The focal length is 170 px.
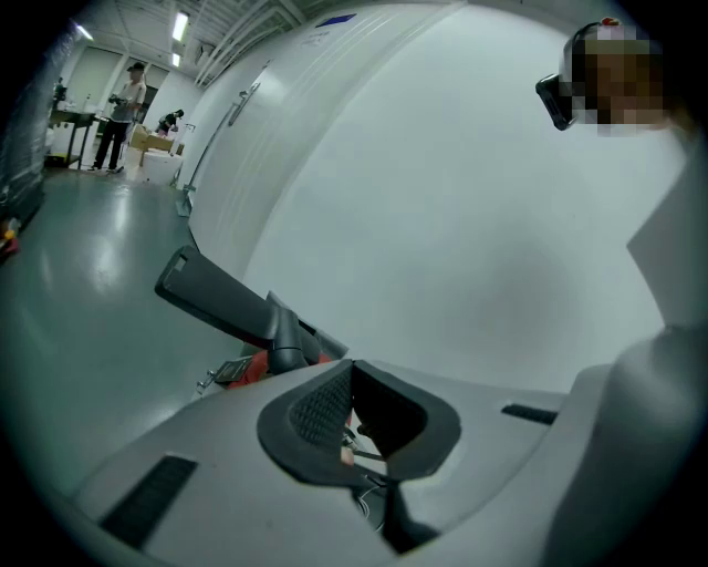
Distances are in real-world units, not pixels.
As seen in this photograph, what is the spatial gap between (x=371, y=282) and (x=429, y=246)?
0.520ft

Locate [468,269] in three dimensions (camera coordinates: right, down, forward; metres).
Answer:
(0.240, -0.022, 0.310)

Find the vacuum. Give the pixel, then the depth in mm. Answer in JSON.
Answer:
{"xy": [249, 369], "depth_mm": 239}

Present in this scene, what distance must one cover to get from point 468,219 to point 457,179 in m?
0.096

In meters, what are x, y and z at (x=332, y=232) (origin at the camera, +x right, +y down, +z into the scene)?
(-0.057, -0.130, 0.437)

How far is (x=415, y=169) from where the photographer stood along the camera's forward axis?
33.9cm

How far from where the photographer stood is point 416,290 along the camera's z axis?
1.174 ft

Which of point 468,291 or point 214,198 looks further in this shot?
point 214,198

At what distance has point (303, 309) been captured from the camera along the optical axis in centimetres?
49.2

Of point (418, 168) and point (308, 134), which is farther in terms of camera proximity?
point (308, 134)

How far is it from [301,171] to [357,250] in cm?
33.8

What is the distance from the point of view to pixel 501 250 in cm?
27.9

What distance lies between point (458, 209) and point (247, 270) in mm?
731

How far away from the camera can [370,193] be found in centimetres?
38.8

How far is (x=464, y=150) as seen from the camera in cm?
28.7

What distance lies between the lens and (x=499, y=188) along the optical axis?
0.267 m

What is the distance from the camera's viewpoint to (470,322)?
31.1 cm

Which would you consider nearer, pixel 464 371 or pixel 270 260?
pixel 464 371
